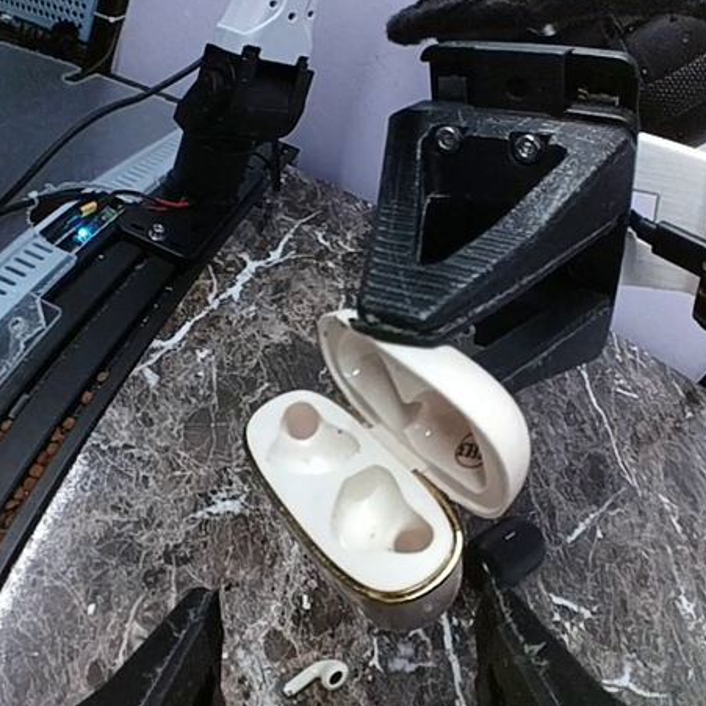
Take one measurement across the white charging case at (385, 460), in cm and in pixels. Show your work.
Physical size ≈ 4.2 cm
Endpoints: (316, 559), (461, 353)
Size in the image = √((461 - 316)² + (559 - 353)²) = 252 px
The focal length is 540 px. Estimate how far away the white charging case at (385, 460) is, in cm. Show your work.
Distance from the camera = focal length × physical size / size in the image = 540 × 4.2 / 252 = 9.0 cm
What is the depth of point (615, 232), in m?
0.131
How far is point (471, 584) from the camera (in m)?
0.291
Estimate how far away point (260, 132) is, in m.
0.392
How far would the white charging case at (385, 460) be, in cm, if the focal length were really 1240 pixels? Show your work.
Distance from the camera = focal length × physical size / size in the image = 1240 × 4.2 / 252 = 20.7 cm
